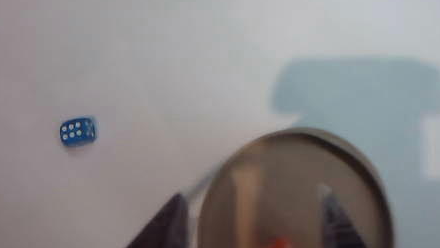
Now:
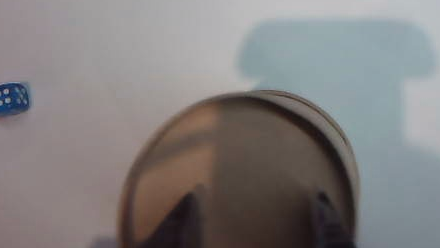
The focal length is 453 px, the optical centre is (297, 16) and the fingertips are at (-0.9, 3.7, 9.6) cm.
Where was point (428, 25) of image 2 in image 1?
out of view
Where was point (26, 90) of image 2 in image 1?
[93, 124]
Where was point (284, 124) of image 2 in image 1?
[332, 158]
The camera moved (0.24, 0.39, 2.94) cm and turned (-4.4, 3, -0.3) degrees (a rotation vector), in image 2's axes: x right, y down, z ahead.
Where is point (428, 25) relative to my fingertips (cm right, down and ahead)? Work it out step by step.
Same point in image 1: out of view, so can't triangulate
Depth ~ 20.7 cm
Right of the camera = (x - centre x) * depth / focal length = (428 - 297) * 20.7 / 453 = 6.0 cm
Down from the camera = (y - centre y) * depth / focal length = (25 - 16) * 20.7 / 453 = 0.4 cm
Offset = (right, down, depth) - fingertips = (6.0, 0.4, 20.7) - (-0.9, 3.7, 9.6) = (6.9, -3.3, 11.1) cm
If I closed now, would that point be between the fingertips? no
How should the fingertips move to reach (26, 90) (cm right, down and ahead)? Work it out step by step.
Same point in image 1: (93, 124)
Lens distortion: small
Corrected for the turn = (93, 124) rotated by (4.4, -3, 0.3) degrees = (67, 89)
Parallax in x = 67 - 26 = 41 px
Pixels from centre = 67 - 297 = -230 px
Depth = (focal length * move right - pixels from centre * move ahead) / parallax = (453 * 0.24 - (-230) * 2.94) / 41 = (108.72 - (-676.2)) / 41 = 784.92 / 41 = 19.1 cm
Right of the camera = (x - centre x) * depth / focal length = (26 - 297) * 19.1 / 453 = -11.4 cm
Down from the camera = (y - centre y) * depth / focal length = (90 - 16) * 19.1 / 453 = 3.1 cm
Offset = (right, down, depth) - fingertips = (-11.4, 3.1, 19.1) - (-0.9, 3.7, 9.6) = (-10.5, -0.6, 9.5) cm
If I closed now, would that point be between the fingertips? no
